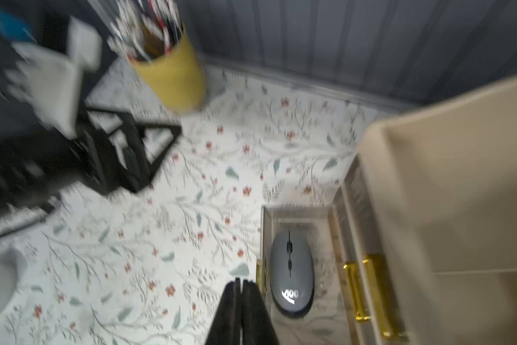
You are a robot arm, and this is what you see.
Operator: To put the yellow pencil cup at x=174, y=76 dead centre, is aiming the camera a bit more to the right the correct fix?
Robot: No.
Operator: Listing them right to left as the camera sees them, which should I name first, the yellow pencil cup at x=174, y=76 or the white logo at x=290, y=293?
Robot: The white logo.
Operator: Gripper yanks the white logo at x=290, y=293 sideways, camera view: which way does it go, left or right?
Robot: Left.
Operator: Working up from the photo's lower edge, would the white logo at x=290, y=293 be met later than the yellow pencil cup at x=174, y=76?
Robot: No.
